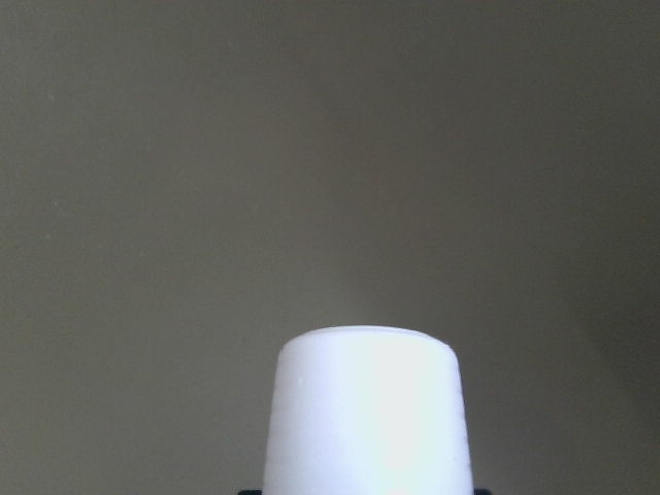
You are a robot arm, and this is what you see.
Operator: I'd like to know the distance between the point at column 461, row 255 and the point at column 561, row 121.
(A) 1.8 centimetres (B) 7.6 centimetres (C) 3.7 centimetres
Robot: B
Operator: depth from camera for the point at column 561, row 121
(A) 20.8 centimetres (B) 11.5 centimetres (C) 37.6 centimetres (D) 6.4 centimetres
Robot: A
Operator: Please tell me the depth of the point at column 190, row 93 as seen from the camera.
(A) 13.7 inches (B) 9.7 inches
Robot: B
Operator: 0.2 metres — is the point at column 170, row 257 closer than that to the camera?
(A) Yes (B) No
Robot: B
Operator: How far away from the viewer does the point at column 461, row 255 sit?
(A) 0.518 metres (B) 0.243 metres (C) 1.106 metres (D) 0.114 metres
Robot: B
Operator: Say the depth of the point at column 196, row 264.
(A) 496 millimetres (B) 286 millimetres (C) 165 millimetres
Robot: B
